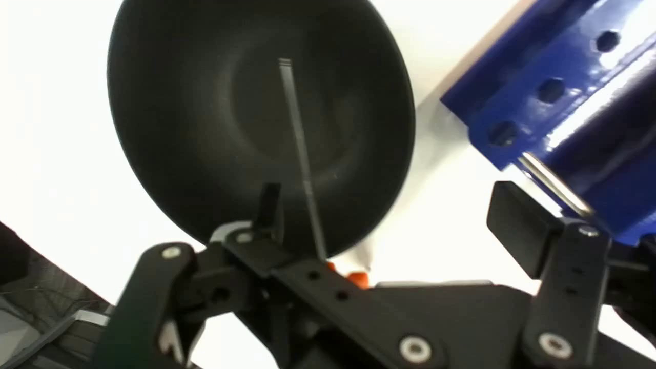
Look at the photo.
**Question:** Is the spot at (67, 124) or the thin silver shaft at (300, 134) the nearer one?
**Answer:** The thin silver shaft at (300, 134)

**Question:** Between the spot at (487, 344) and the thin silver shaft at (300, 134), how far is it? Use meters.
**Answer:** About 0.219 m

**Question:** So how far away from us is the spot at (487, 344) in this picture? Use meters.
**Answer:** About 0.077 m

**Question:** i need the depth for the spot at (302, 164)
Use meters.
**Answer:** About 0.282 m

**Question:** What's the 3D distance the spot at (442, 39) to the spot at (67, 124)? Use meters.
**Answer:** About 0.323 m

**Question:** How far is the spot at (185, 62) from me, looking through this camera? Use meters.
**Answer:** About 0.257 m

